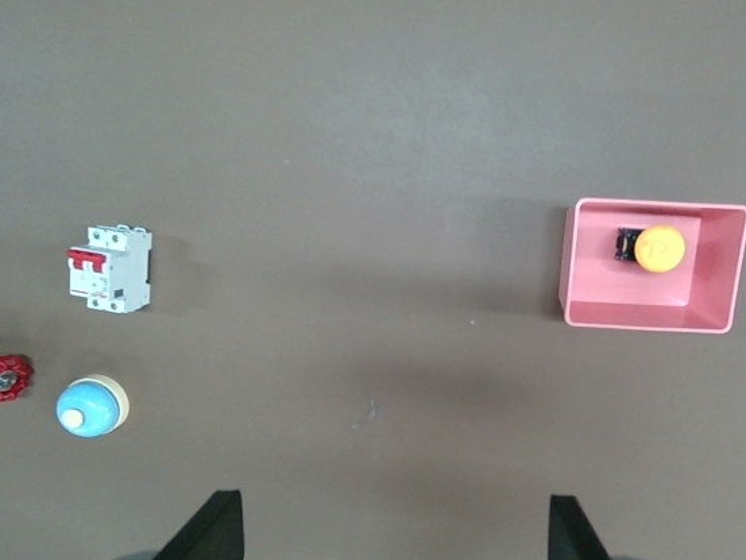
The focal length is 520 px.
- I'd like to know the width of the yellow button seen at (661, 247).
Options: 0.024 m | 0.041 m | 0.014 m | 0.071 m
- 0.041 m
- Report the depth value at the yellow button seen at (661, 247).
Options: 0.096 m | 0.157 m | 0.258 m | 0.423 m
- 0.423 m
